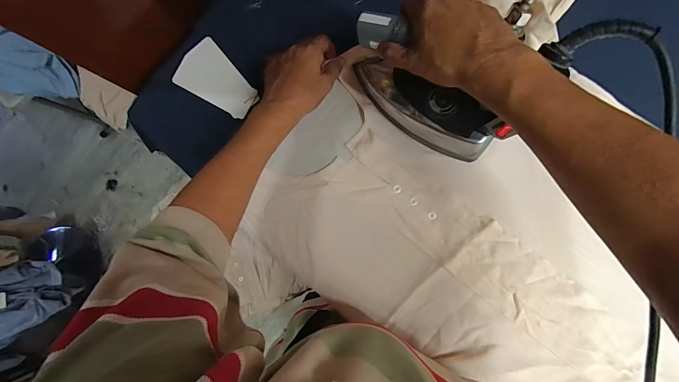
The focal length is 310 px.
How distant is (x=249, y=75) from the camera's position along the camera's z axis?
43.2 centimetres

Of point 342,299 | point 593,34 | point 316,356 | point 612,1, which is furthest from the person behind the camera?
point 612,1

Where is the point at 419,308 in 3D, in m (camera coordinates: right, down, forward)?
(0.097, 0.144, 0.384)

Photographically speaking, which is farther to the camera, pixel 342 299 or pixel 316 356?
pixel 342 299

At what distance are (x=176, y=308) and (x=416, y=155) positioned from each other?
308 millimetres

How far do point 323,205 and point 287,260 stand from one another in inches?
3.45

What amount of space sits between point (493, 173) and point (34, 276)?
1333 mm

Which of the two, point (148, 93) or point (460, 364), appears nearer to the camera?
point (460, 364)

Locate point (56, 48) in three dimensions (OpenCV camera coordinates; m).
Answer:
(-0.328, -0.165, 0.364)

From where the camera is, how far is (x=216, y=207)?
30.0 cm

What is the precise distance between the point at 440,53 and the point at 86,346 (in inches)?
12.00

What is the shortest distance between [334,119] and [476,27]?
0.21 meters

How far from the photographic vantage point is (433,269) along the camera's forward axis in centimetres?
38.4

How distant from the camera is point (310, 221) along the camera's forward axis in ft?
1.32

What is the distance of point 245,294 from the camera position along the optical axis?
72.1 cm

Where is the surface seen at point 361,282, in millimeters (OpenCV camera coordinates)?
(27, 114, 393)

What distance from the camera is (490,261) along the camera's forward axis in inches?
15.11

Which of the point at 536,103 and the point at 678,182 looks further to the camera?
the point at 536,103

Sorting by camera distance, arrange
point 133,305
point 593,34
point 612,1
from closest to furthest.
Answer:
point 133,305 < point 593,34 < point 612,1

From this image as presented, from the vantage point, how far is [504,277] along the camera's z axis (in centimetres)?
38.0

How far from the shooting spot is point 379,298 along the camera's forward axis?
38.9 centimetres

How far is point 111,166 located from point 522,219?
1588 mm

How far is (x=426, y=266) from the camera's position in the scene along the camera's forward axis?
0.39 metres
